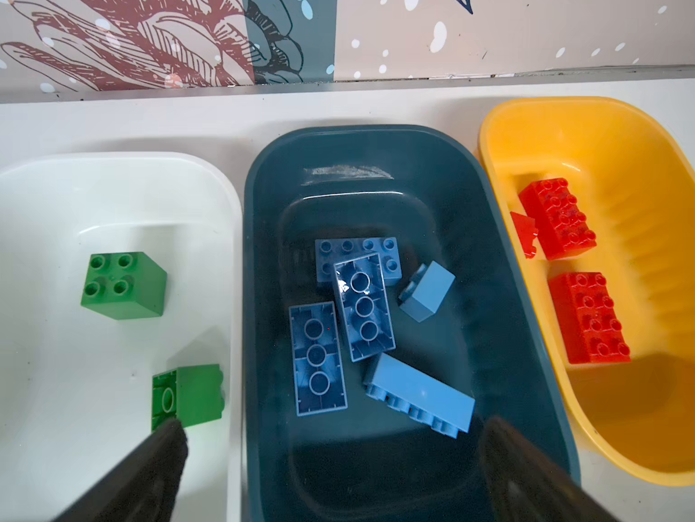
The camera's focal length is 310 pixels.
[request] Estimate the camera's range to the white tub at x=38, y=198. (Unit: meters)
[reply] Roughly 0.191 meters.
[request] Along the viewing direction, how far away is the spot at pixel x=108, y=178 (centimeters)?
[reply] Roughly 19.8 centimeters.
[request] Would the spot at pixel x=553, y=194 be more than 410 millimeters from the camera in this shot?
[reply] No.
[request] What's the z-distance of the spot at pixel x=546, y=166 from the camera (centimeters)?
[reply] Roughly 30.6 centimeters.
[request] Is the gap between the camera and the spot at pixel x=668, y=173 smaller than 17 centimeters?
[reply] No.
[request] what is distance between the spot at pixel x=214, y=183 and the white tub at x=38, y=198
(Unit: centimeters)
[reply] Roughly 11.8 centimeters.
